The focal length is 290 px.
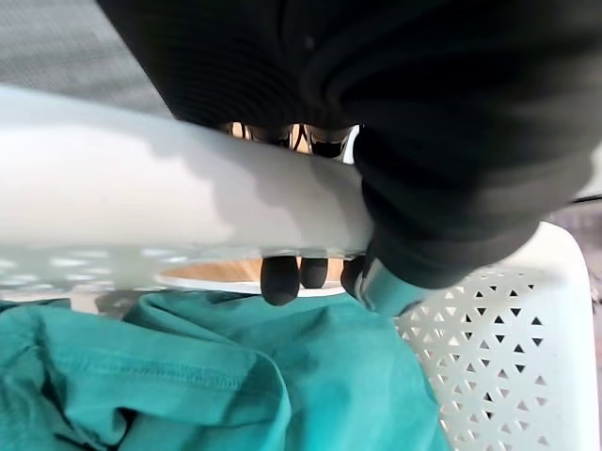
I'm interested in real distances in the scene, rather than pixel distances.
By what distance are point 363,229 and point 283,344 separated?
0.11 m

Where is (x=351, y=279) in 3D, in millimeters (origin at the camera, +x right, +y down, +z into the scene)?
(17, 15, 116)

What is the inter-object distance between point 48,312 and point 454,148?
0.547ft

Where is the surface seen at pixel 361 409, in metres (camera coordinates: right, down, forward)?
(0.031, 0.096, 0.170)

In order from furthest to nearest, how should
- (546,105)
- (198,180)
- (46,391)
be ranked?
1. (46,391)
2. (198,180)
3. (546,105)

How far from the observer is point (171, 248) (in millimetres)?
73

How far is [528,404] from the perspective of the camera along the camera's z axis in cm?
16.8

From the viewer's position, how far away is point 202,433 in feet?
0.45

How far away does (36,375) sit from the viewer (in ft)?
0.41

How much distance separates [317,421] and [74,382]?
4.51 inches

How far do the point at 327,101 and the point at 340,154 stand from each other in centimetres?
6.4

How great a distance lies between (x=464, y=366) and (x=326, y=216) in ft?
0.58

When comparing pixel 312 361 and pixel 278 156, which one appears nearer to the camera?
pixel 278 156

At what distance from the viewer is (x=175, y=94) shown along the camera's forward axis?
0.232 ft

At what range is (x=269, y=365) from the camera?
0.494 ft

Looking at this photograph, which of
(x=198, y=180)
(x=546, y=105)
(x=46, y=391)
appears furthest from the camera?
(x=46, y=391)

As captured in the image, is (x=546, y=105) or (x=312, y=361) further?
(x=312, y=361)

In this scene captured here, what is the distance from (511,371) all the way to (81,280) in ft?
0.73

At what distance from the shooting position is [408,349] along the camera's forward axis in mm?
211

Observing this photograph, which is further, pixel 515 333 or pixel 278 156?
pixel 515 333

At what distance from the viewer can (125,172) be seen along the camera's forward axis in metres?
0.06

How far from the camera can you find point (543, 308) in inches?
6.22

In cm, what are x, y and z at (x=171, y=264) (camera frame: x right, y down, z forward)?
(-4.4, 0.7, 9.6)
